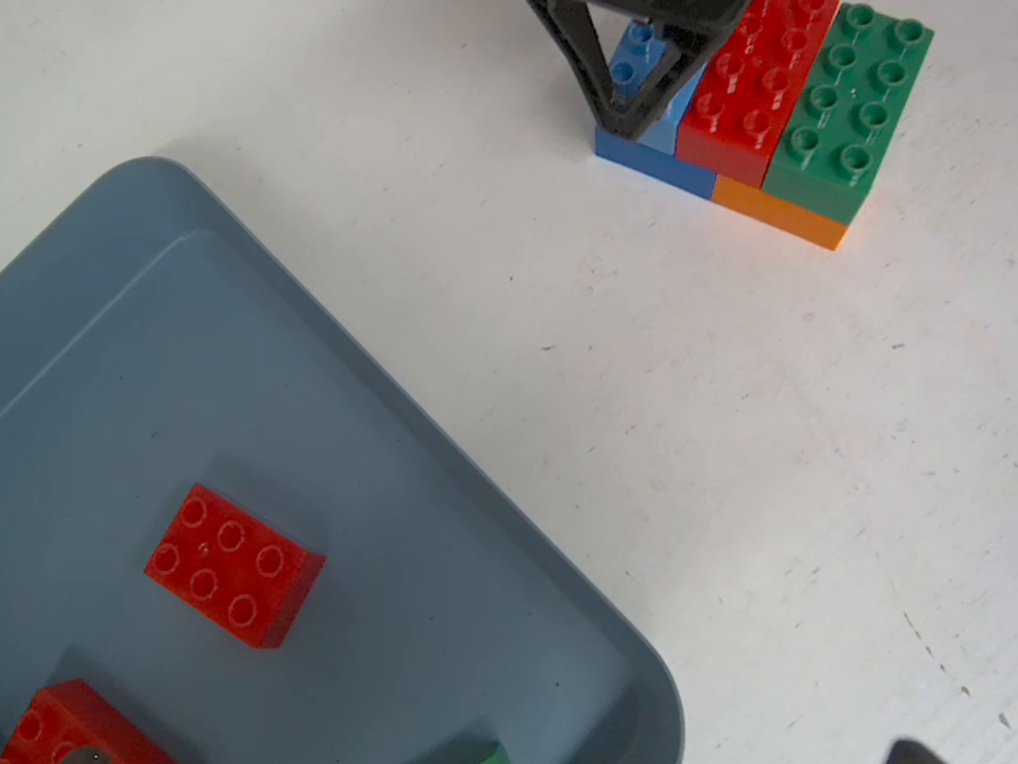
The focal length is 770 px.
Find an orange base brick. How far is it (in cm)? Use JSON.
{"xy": [732, 193], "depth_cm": 27.4}
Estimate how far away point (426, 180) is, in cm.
31.0
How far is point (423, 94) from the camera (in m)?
0.32
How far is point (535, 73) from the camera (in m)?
0.32
